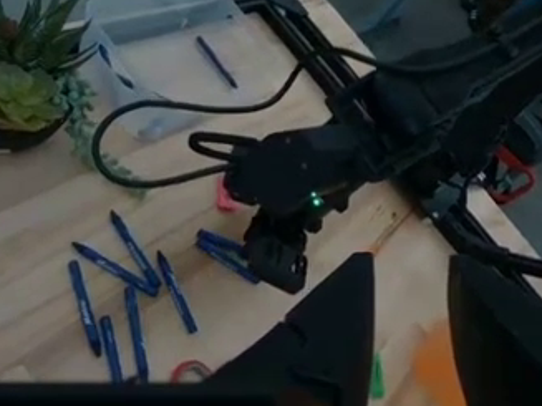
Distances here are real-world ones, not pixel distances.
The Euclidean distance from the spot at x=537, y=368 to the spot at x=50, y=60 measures 514 mm.
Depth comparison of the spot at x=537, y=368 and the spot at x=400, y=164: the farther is the spot at x=400, y=164.
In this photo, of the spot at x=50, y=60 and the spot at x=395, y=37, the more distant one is the spot at x=395, y=37.
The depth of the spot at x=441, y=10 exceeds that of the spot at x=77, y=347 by 2848 mm.
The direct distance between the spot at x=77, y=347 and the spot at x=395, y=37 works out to 2695 mm.
